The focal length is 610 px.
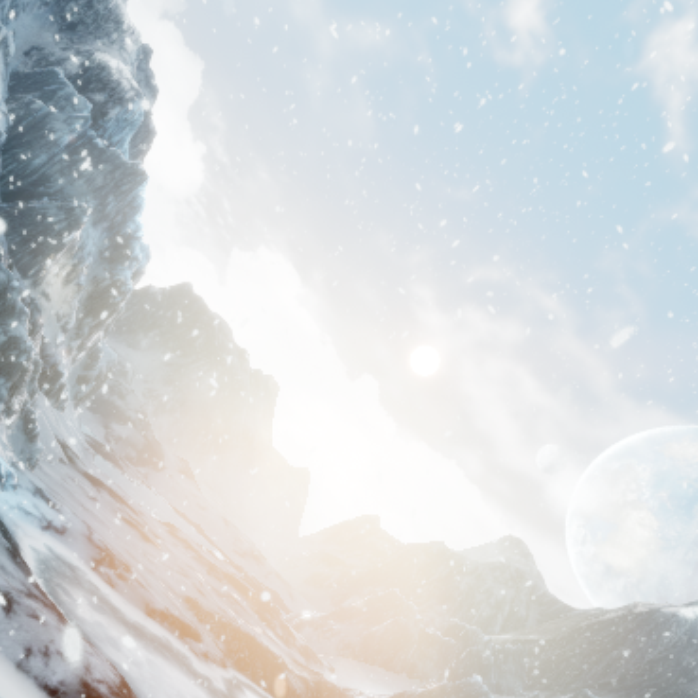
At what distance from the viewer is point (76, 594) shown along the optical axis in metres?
13.8

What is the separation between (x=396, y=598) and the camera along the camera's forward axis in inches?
1778

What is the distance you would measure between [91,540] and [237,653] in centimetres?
626

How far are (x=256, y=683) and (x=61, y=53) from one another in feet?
119

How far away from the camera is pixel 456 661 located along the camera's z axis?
147 ft

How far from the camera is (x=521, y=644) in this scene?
50197mm

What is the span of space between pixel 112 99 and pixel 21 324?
2343 cm

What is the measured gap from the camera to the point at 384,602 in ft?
147

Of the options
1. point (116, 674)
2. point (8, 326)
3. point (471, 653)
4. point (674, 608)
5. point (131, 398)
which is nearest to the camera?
point (116, 674)

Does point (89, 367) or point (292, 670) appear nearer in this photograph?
point (292, 670)

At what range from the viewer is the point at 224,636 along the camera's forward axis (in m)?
19.6

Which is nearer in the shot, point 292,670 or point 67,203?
point 292,670

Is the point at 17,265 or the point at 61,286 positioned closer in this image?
the point at 17,265

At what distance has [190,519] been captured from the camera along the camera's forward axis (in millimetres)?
58537

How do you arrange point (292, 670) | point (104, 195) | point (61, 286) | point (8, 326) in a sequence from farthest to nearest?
1. point (104, 195)
2. point (61, 286)
3. point (292, 670)
4. point (8, 326)

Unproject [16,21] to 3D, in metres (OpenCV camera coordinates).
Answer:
(-18.07, -17.28, 36.63)

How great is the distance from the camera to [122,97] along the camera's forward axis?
39.2m

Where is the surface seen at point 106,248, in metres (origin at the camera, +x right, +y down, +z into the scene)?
(-14.37, -5.56, 37.72)

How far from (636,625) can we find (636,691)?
7615 mm

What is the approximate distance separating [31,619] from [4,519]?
5268mm

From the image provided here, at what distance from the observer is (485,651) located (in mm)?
45454

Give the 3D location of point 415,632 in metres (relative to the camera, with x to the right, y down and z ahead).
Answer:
(4.97, 21.34, 42.33)

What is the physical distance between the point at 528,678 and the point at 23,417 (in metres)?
44.5
